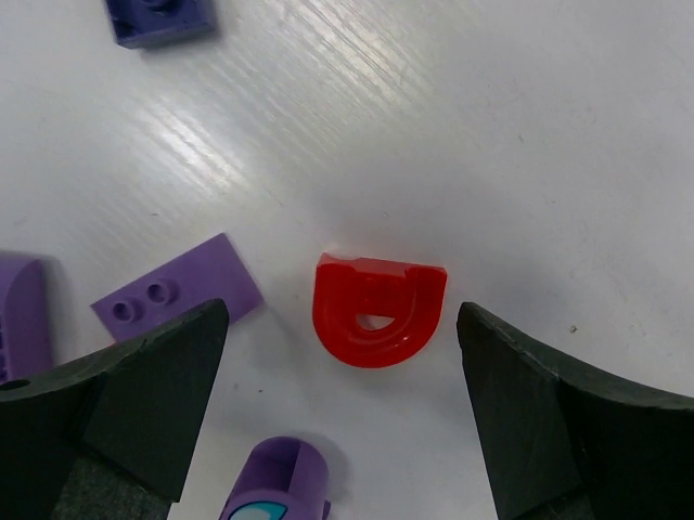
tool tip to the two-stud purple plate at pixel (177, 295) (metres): 0.059
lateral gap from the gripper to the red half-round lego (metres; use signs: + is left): -0.014
